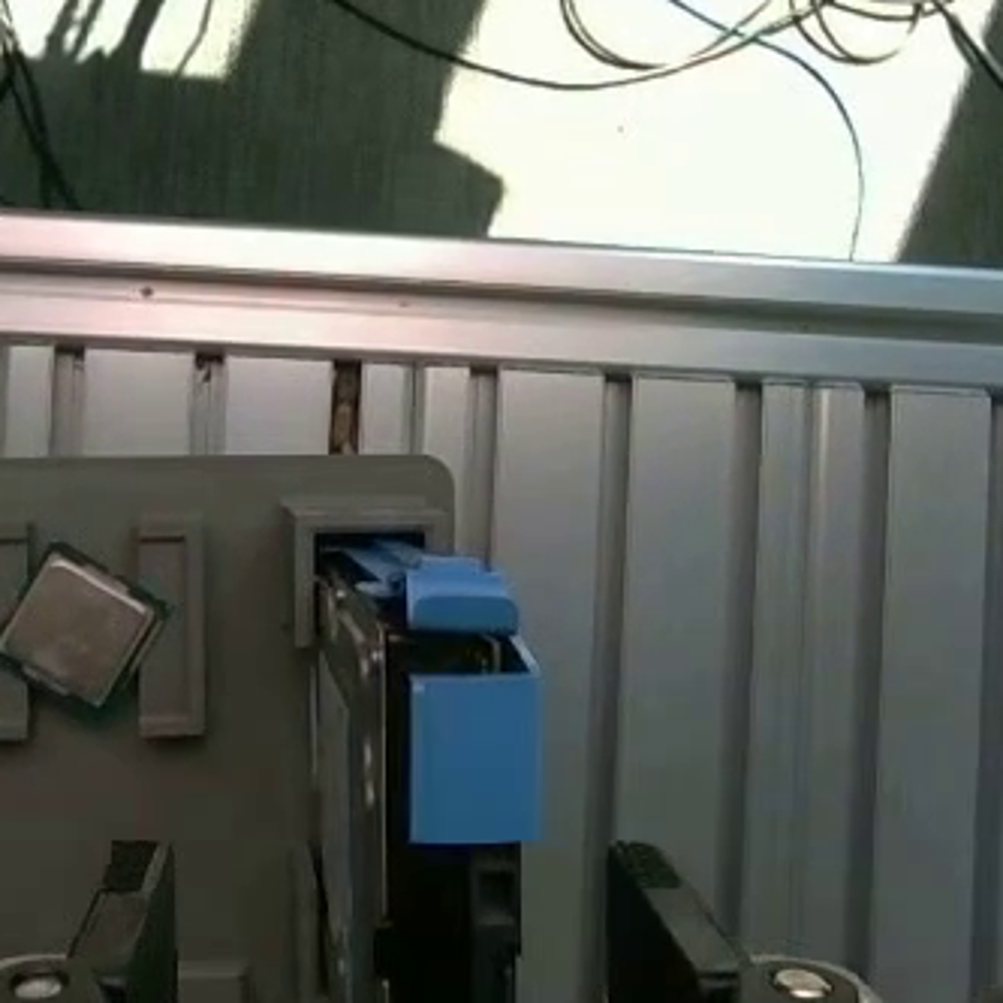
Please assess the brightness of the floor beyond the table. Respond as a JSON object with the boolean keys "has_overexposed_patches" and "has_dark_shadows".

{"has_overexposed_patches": true, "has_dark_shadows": true}

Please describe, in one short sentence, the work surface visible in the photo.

The work surface is a silvery-grey table with parallel grooves and a raised rail along its far edge.

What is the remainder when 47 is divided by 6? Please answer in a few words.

The remainder is 5.

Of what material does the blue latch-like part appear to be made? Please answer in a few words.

It appears to be plastic.

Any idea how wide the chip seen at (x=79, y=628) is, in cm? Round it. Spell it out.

four centimetres

